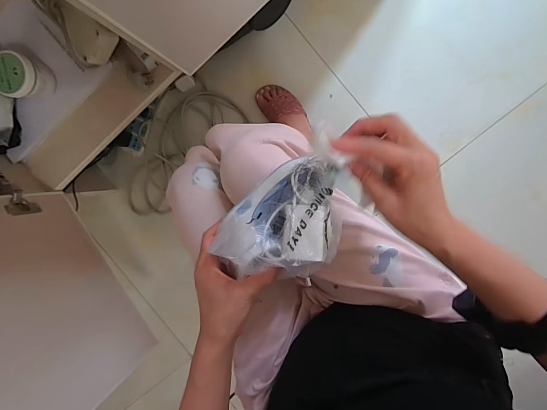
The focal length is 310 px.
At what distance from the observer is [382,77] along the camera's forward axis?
2.458 feet

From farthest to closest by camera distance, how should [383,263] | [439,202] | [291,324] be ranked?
[291,324] > [383,263] > [439,202]

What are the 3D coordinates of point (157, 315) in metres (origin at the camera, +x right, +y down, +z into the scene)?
(-0.338, 0.326, 0.953)

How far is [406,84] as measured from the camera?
0.734 meters

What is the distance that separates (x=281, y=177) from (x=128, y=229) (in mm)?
736

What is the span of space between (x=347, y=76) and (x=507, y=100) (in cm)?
37.4

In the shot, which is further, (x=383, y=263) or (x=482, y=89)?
(x=482, y=89)

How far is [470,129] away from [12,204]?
960 mm

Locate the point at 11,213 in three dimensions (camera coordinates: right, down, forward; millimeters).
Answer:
(-455, 16, 583)

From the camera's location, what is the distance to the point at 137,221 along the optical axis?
91.0 centimetres

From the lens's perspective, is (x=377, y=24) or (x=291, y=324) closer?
(x=291, y=324)

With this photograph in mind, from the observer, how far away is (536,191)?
0.693 meters

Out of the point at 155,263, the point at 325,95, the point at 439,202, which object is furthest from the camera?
the point at 155,263

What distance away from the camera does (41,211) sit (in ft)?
2.072

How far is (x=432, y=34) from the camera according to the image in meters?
0.704

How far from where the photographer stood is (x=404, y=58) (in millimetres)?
730

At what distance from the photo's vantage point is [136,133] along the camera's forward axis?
853 millimetres

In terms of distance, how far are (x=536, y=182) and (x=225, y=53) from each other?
80.9 cm

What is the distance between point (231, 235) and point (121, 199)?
707 millimetres

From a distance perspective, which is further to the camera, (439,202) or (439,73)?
(439,73)

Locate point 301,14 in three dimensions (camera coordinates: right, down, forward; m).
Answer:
(0.073, -0.477, 0.785)

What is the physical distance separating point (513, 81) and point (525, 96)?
0.044 meters

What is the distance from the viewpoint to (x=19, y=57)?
58.4 centimetres
